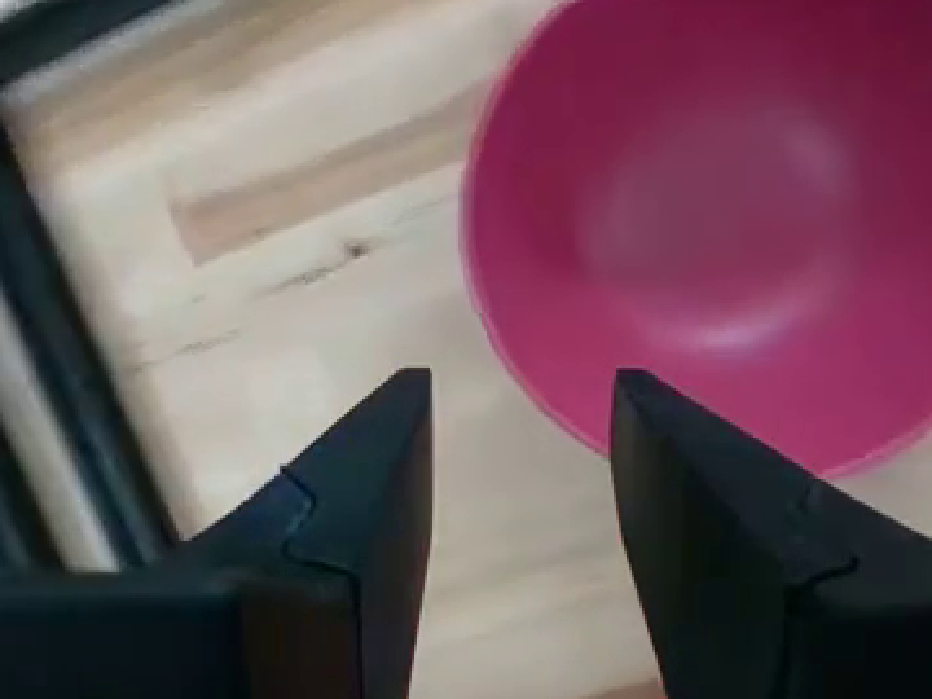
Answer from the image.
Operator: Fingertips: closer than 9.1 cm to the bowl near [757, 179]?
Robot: no
